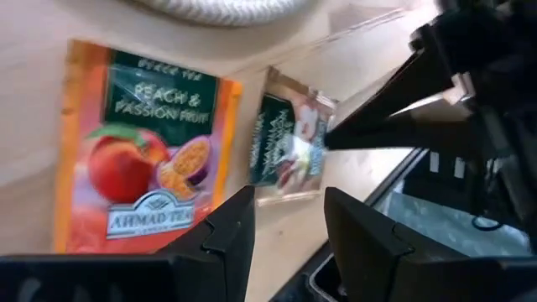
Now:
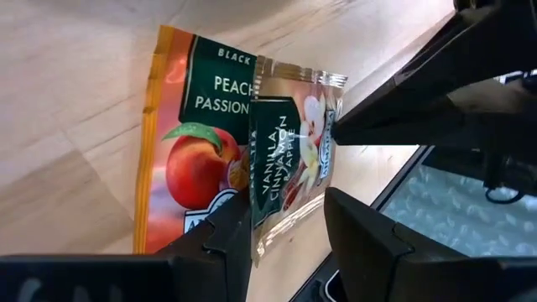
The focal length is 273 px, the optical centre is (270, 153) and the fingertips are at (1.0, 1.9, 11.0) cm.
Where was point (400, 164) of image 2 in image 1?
[380, 179]
